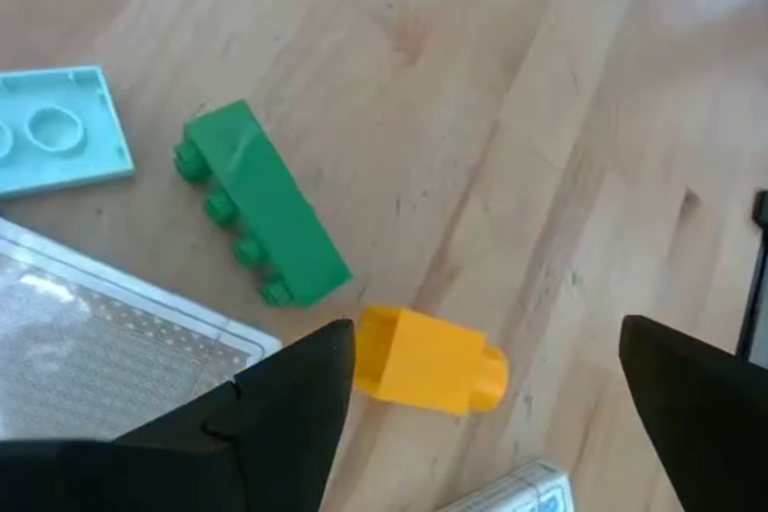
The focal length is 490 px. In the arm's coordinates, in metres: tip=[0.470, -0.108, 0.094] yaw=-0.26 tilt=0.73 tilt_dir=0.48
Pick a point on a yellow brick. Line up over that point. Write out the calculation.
Yellow brick: pixel (426, 361)
Where the gripper would land: (338, 321)
Error right in the picture ≈ 0.020 m
Error up in the picture ≈ -0.013 m
Picture right, in the arm's axes = (cos(yaw), sin(yaw)) = (cos(-0.26), sin(-0.26)) = (0.966, -0.257)
Picture up, in the arm's axes = (-sin(yaw), cos(yaw)) = (0.257, 0.966)
Move = error right * picture right + error up * picture up = 0.020 * (0.966, -0.257) + (-0.013) * (0.257, 0.966) = (0.016, -0.018) m
New position = tip + move = (0.470, -0.108) + (0.016, -0.018) = (0.486, -0.126) m
Length of the move = sqrt(0.016^2 + (-0.018)^2) = 0.024 m
Lined up to begin with (within 0.02 m)? 0.024 >= 0.02, so no
